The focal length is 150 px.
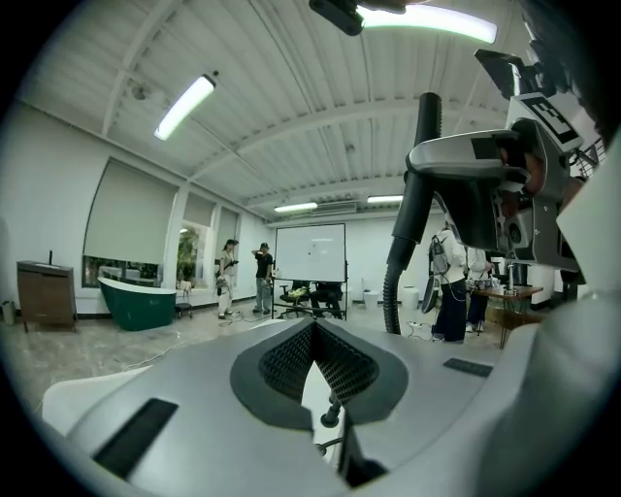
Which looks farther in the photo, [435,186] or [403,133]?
[403,133]

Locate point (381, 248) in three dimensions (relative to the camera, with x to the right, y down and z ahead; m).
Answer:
(1.950, 0.038, 3.853)

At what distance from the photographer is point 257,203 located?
3.698 metres

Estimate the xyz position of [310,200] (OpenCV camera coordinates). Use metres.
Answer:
(-0.052, -1.297, 3.900)

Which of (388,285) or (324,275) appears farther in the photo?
(324,275)

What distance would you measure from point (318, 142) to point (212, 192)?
110.12 inches

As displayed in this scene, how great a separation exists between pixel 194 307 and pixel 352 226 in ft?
14.806

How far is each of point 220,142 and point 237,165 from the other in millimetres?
878

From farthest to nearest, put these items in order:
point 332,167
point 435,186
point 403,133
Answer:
point 332,167 → point 403,133 → point 435,186

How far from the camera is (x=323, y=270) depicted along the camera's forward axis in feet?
7.129

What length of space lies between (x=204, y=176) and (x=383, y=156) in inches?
142.09

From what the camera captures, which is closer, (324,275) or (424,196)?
(424,196)

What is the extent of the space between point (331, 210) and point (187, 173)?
353.6 centimetres

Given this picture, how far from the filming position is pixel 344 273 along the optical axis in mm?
2074

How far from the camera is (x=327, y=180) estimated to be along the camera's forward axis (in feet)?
9.753

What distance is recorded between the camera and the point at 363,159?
2275 millimetres

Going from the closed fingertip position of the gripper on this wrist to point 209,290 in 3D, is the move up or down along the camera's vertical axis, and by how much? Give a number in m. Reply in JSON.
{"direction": "down", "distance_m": 0.968}

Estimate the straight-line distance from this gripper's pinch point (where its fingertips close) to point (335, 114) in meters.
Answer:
2.036

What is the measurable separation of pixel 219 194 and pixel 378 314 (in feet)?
15.206

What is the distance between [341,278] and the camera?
2075mm

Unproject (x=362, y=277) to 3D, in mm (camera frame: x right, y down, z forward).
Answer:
(1415, 829, 3933)

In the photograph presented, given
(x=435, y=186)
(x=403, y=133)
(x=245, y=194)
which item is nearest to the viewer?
(x=435, y=186)

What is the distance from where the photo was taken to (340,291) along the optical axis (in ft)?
9.454

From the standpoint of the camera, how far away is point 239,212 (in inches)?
153.07

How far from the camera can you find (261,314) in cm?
289.1

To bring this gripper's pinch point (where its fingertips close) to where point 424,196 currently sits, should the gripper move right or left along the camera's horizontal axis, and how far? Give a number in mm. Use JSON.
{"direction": "right", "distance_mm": 91}

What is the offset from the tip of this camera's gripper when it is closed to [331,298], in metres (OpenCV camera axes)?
(0.361, 0.915, 2.568)
